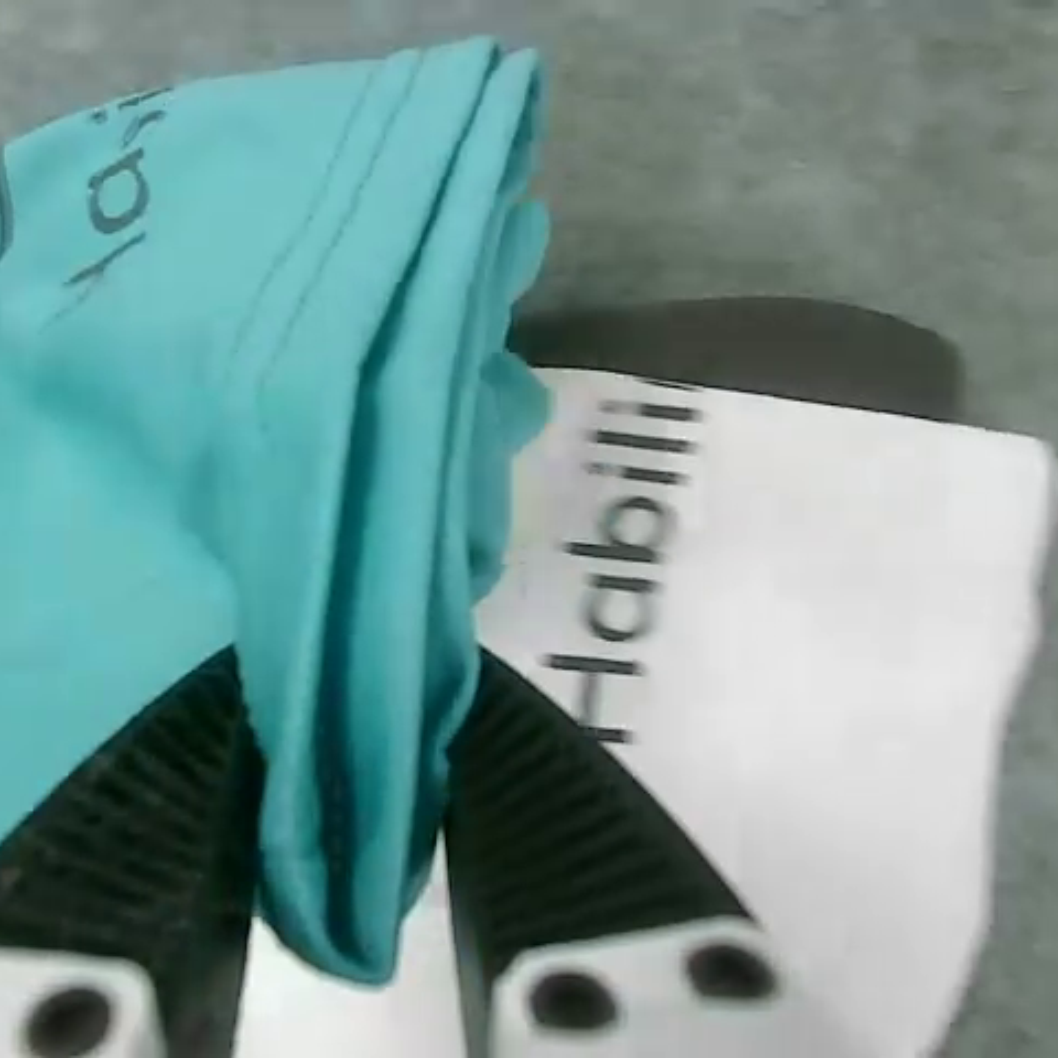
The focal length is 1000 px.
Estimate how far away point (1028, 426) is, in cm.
25.1
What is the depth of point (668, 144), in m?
0.237
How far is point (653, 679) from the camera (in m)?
0.231
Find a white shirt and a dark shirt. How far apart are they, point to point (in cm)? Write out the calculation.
White shirt: pixel (796, 664), depth: about 23.8 cm
Dark shirt: pixel (752, 355), depth: about 23.7 cm
Difference across the image: about 7.4 cm
Depth difference = 23.8 - 23.7 = 0.1 cm
Total distance = sqrt(difference across the image^2 + depth difference^2) = sqrt(7.4^2 + 0.1^2) = 7.4 cm
